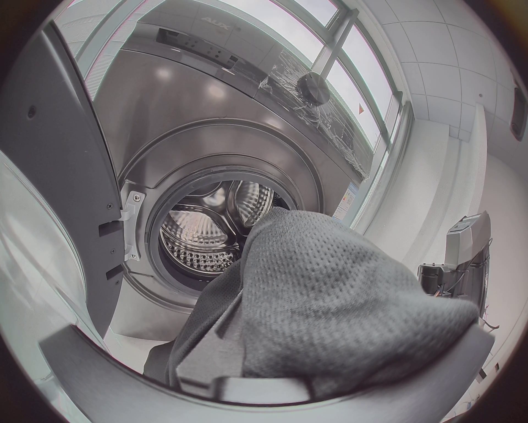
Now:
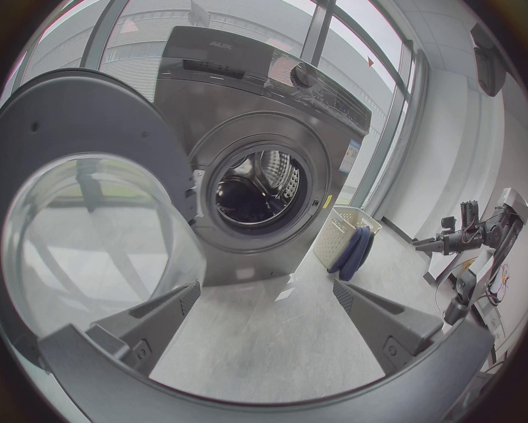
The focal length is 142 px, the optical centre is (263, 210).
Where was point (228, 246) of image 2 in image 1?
[176, 301]
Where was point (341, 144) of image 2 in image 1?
[339, 186]
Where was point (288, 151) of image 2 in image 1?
[274, 187]
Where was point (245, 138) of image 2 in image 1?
[216, 157]
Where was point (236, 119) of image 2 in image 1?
[208, 124]
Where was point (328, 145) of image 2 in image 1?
[326, 186]
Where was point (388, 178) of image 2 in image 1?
[364, 223]
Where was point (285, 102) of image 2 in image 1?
[284, 117]
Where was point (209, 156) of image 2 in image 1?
[157, 174]
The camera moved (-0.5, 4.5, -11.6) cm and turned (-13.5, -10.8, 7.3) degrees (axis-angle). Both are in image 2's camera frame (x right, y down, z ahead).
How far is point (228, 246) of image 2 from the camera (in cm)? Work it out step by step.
Match in image 1: (176, 301)
Lens distortion: too large to triangulate
Depth ~ 47.4 cm
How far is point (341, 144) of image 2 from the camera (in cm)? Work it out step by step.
Match in image 1: (339, 186)
Lens distortion: too large to triangulate
Depth ~ 37.9 cm
